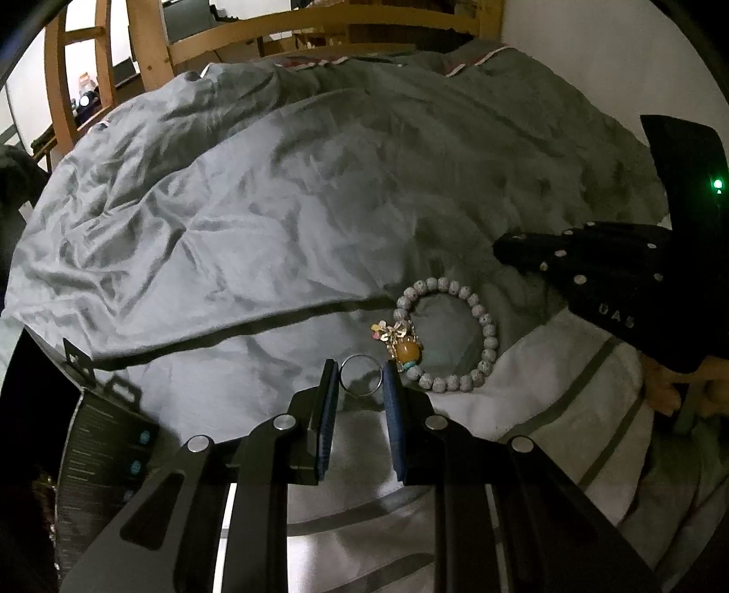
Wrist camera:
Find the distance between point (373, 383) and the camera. 0.139 meters
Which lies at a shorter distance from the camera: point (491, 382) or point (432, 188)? point (491, 382)
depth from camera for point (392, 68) 0.350 meters
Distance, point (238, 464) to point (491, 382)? 0.127 meters
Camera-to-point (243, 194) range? 0.199 meters
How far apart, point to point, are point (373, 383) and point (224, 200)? 0.181 meters
